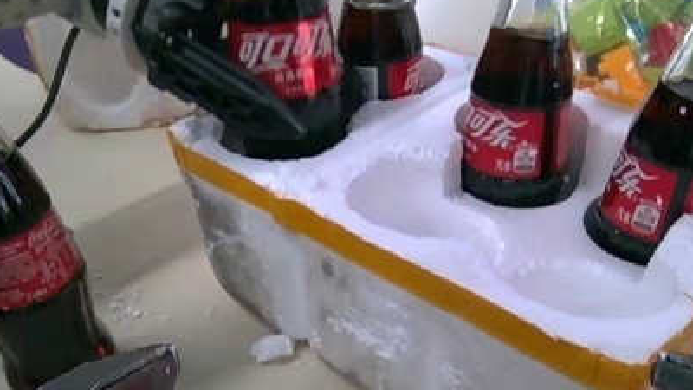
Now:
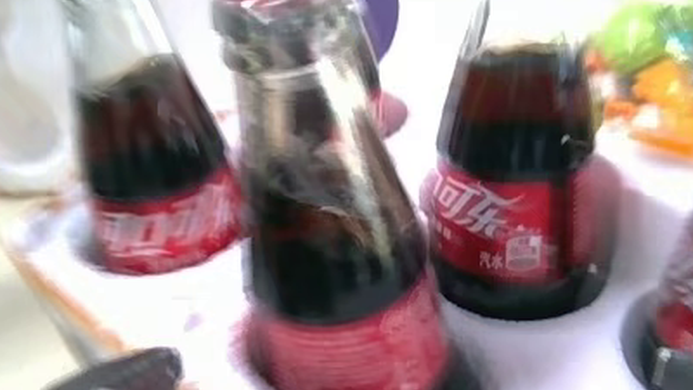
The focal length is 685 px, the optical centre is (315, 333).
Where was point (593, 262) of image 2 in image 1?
[567, 174]
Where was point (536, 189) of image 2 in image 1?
[535, 117]
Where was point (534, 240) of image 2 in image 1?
[532, 151]
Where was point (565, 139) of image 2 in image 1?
[555, 85]
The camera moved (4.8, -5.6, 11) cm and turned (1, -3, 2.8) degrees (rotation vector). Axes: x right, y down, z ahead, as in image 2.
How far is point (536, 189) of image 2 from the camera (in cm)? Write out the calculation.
Match in image 1: (535, 117)
Lens distortion: small
Without the rotation = (535, 117) rotated by (-1, 3, -2.8) degrees = (563, 115)
Shift in y = 115 − 189 = -74 px
Pixels from centre = 115 − 333 = -218 px
Depth = (focal length × move down − pixels from centre × move ahead) / shift = (685 × (-5.6) − (-218) × 11) / (-74) = (-3836 − (-2398)) / (-74) = -1438 / (-74) = 19.4 cm
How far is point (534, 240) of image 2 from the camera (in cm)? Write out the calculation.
Match in image 1: (532, 151)
Lens distortion: small
Without the rotation = (532, 151) rotated by (-1, 3, -2.8) degrees = (562, 149)
Shift in y = 149 − 240 = -91 px
Pixels from centre = 149 − 333 = -184 px
Depth = (focal length × move down − pixels from centre × move ahead) / shift = (685 × (-5.6) − (-184) × 11) / (-91) = (-3836 − (-2024)) / (-91) = -1812 / (-91) = 19.9 cm
